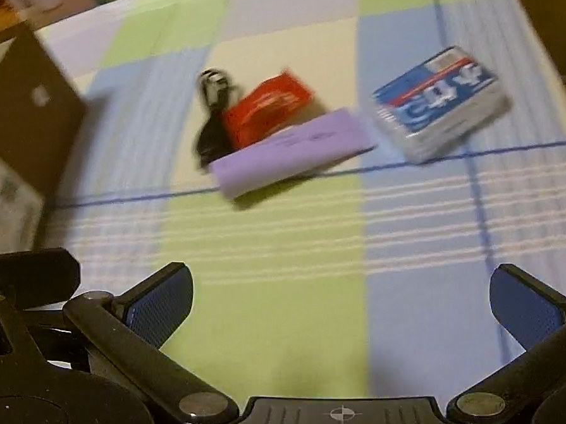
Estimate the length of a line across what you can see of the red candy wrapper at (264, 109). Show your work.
Actual size ≈ 6.7 cm
Endpoints: (229, 133), (303, 84)
Size in pixels = √((303 - 229)² + (133 - 84)²) = 89 px
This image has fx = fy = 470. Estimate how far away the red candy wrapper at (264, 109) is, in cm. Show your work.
Depth = focal length × actual size / size in pixels = 470 × 6.7 / 89 = 35.4 cm
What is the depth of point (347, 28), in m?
0.425
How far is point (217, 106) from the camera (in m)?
0.370
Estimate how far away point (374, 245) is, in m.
0.293
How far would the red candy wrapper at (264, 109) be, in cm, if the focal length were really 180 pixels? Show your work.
Depth = focal length × actual size / size in pixels = 180 × 6.7 / 89 = 13.6 cm
